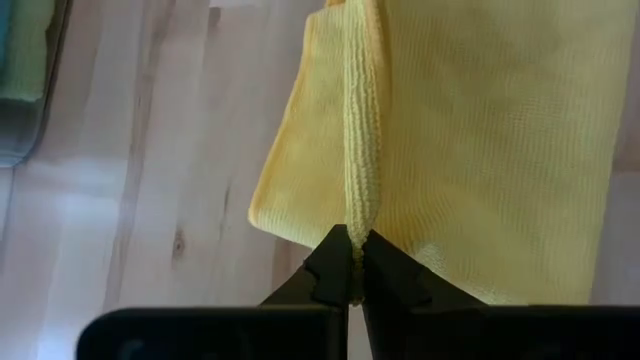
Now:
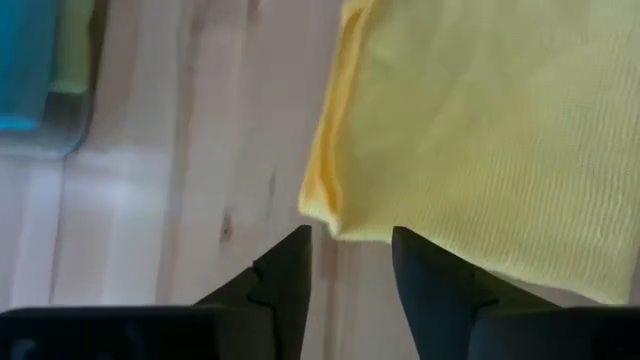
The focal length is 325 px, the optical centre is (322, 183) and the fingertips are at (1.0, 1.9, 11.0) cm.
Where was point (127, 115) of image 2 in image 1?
[82, 125]
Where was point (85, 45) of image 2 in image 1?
[42, 51]
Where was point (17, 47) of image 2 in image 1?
out of view
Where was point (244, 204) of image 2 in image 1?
[197, 219]
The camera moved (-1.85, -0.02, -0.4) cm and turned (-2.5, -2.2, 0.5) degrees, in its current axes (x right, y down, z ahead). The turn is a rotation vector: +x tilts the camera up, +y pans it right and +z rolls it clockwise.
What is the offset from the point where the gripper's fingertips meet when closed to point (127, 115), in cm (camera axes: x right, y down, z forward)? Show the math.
Match in image 1: (82, 125)
Lens distortion: small
Corrected for the turn = (82, 125) rotated by (2.5, 2.2, -0.5) degrees = (98, 114)
Shift in x = 98 - 127 = -29 px
Pixels from centre = 98 - 322 = -224 px
Depth = (focal length · move right - pixels from centre · move ahead) / shift = (325 · (-1.85) - (-224) · (-0.4)) / (-29) = (-601.25 - 89.6) / (-29) = -690.85 / (-29) = 23.8 cm
Right of the camera ≈ -14.5 cm
Down from the camera ≈ -5.0 cm
Offset = (right, down, depth) - fingertips = (-14.5, -5.0, 23.8) - (1.0, 1.9, 11.0) = (-15.5, -6.9, 12.8) cm
Between the fingers? no
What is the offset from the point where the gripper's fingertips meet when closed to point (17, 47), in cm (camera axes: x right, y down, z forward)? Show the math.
Match in image 1: out of view, so can't triangulate
Estimated depth ≈ 19.4 cm
Right of the camera ≈ -18.4 cm
Down from the camera ≈ -8.2 cm
Offset = (right, down, depth) - fingertips = (-18.4, -8.2, 19.4) - (1.0, 1.9, 11.0) = (-19.4, -10.1, 8.4) cm
Between the fingers? no
